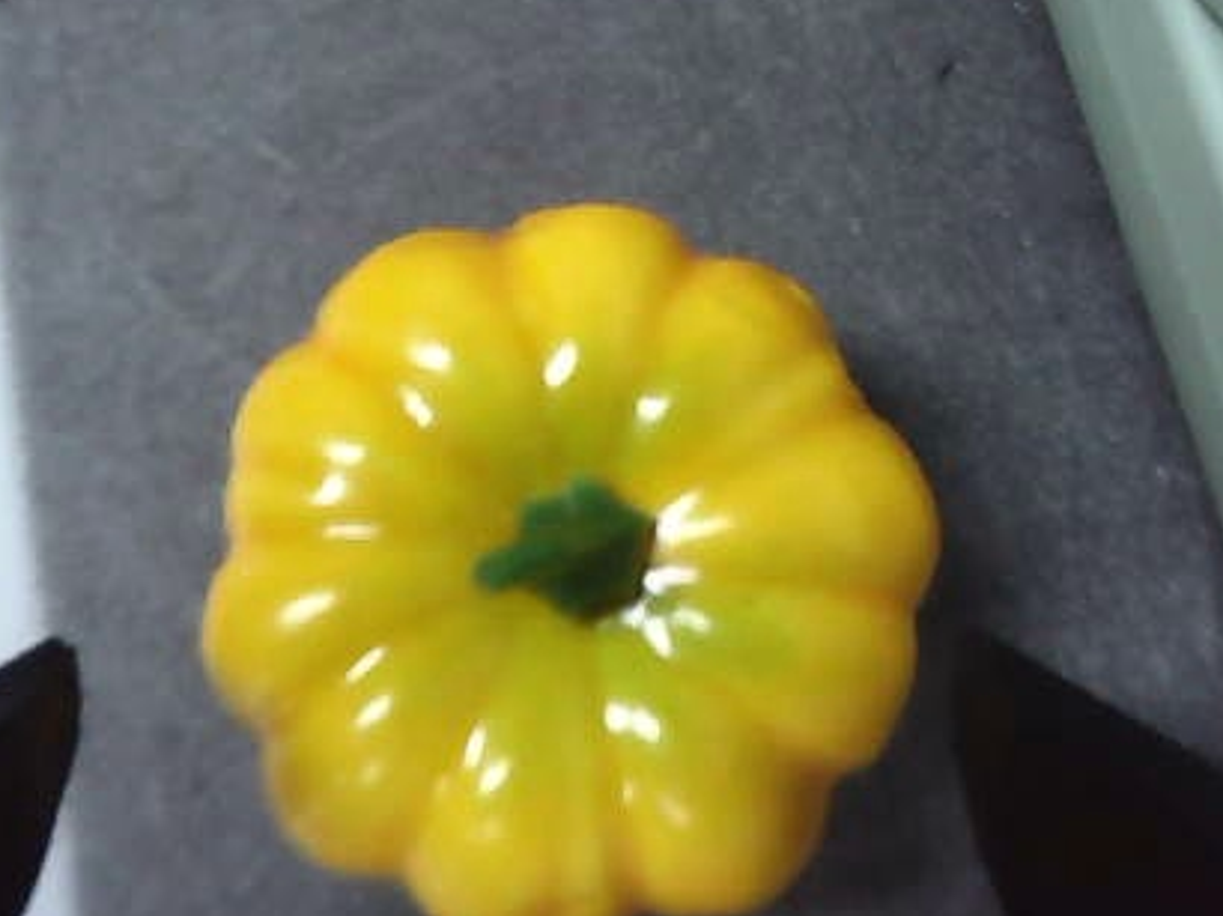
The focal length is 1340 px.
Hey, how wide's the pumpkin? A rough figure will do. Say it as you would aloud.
Seventy-three millimetres

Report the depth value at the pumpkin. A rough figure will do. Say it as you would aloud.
One hundred twenty-nine millimetres

